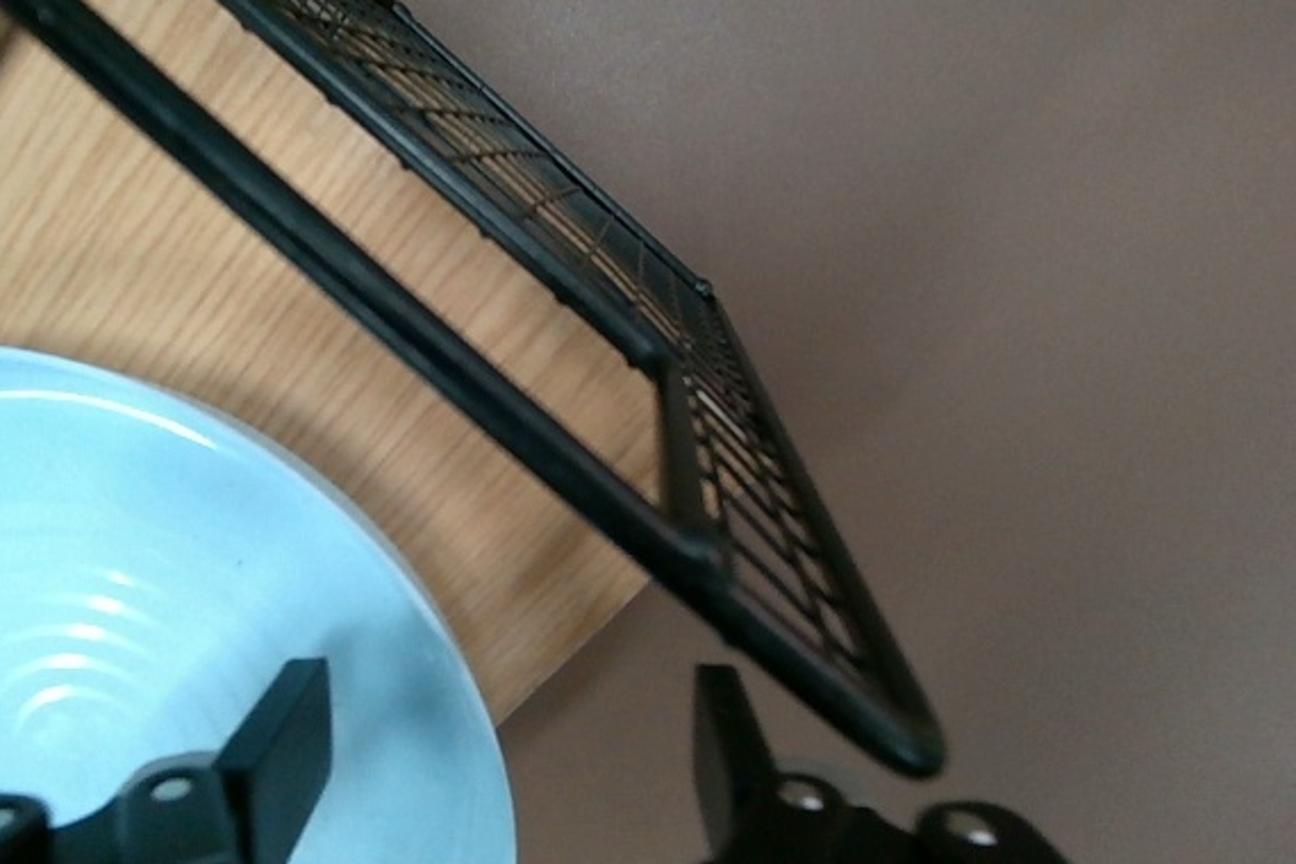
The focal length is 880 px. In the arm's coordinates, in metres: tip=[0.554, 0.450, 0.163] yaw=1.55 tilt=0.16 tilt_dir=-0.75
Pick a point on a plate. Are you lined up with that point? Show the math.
Plate: pixel (85, 565)
Spot straight below the gripper: (524, 677)
Error right in the image ≈ -0.083 m
Error up in the image ≈ 0.025 m
Image right, in the arm's axes = (cos(yaw), sin(yaw)) = (cos(1.55), sin(1.55)) = (0.021, 1.000)
Image up, in the arm's axes = (-sin(yaw), cos(yaw)) = (-1.000, 0.021)
Move = error right * image right + error up * image up = -0.083 * (0.021, 1.000) + 0.025 * (-1.000, 0.021) = (-0.027, -0.082) m
Goal = tip + move = (0.554, 0.450) + (-0.027, -0.082) = (0.527, 0.368) m
Distance to move = sqrt((-0.027)^2 + (-0.082)^2) = 0.086 m
Lined up (within 0.02 m)? 0.086 >= 0.02, so no
